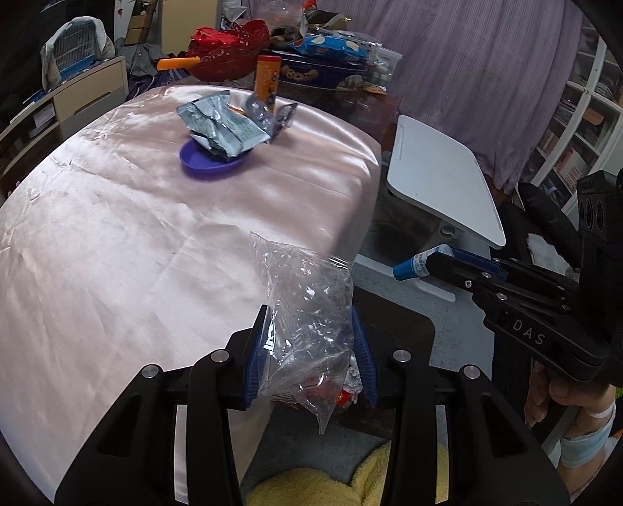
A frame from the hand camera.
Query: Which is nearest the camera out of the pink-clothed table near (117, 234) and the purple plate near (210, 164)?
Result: From the camera's viewpoint, the closer of the pink-clothed table near (117, 234) and the purple plate near (210, 164) is the pink-clothed table.
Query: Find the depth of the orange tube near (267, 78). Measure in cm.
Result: The range from the camera to the orange tube near (267, 78) is 22.1 centimeters.
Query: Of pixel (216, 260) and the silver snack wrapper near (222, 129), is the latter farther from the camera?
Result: yes
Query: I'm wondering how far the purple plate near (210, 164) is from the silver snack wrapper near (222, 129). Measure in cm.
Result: The purple plate near (210, 164) lies at a distance from the silver snack wrapper near (222, 129) of about 3.7 centimeters.
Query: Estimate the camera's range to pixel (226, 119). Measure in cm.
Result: From the lens, pixel (226, 119) is about 20.7 centimeters away.
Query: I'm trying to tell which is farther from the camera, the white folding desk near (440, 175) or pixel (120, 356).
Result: Measured from the camera, the farther of the white folding desk near (440, 175) and pixel (120, 356) is the white folding desk near (440, 175).
